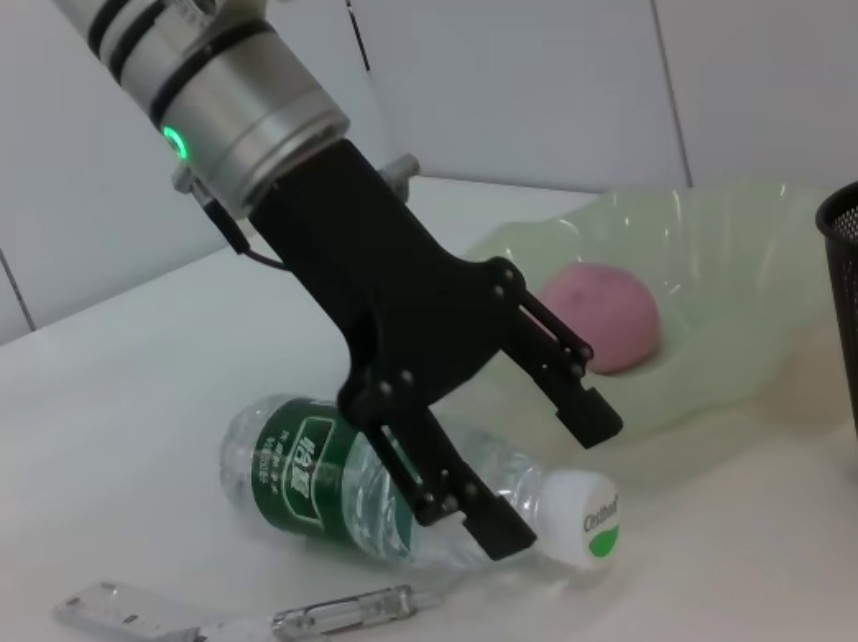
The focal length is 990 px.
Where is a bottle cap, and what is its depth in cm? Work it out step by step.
Position in the image: (579, 511)
Edges: (573, 566), (584, 471)
Size in pixels = √((584 - 573)² + (566 - 471)²) = 96 px
Actual size ≈ 3.3 cm
Depth = focal length × actual size / size in pixels = 990 × 3.3 / 96 = 34.0 cm
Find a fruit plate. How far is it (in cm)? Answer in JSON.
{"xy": [728, 256], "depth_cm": 53.8}
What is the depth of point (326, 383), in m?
0.61
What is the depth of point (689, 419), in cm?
45.1
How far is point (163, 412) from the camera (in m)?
0.64
